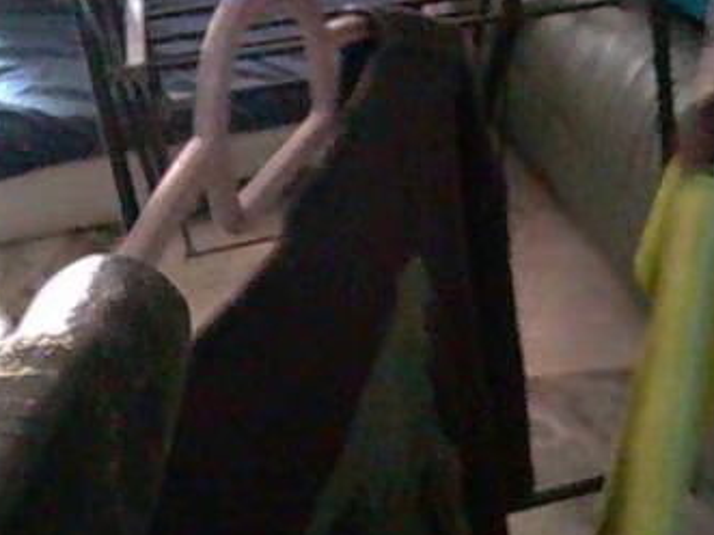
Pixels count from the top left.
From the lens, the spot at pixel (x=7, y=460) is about 2.5 inches away.
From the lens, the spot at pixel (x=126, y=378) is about 3.2 inches away.
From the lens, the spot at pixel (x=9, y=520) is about 2.4 inches away.
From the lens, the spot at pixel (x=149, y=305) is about 3.6 inches away.
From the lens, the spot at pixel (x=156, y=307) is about 3.6 inches away.
